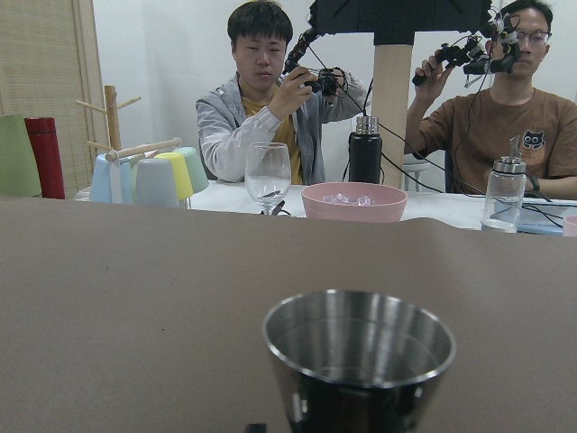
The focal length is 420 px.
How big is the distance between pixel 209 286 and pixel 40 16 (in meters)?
1.66

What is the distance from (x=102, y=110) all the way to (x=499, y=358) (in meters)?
1.02

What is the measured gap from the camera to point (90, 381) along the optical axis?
0.853ft

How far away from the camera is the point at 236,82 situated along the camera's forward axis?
143.8 cm

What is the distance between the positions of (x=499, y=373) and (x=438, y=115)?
1.40 m

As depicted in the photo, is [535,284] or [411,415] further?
[535,284]

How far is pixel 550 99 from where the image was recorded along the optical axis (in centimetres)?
134.9

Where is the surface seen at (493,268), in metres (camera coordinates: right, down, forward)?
(0.211, 0.051, 0.432)

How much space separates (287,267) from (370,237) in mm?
137

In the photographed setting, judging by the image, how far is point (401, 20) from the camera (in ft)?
3.41

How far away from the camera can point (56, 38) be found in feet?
5.34

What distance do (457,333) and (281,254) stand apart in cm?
20.6

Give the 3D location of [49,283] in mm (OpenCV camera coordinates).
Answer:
(-224, 61, 391)

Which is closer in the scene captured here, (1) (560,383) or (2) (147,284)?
(1) (560,383)

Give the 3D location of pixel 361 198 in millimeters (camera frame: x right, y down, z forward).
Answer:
(146, -40, 840)

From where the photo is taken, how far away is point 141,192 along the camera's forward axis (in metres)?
0.72

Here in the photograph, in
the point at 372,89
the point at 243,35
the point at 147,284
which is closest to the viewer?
the point at 147,284

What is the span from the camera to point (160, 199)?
72.9cm

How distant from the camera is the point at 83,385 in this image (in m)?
0.26

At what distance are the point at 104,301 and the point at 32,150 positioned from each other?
56.9 cm

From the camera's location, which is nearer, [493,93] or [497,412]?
[497,412]

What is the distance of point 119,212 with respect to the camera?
621 mm

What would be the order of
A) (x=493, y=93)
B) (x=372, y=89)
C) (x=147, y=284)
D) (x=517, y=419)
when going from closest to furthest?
1. (x=517, y=419)
2. (x=147, y=284)
3. (x=372, y=89)
4. (x=493, y=93)
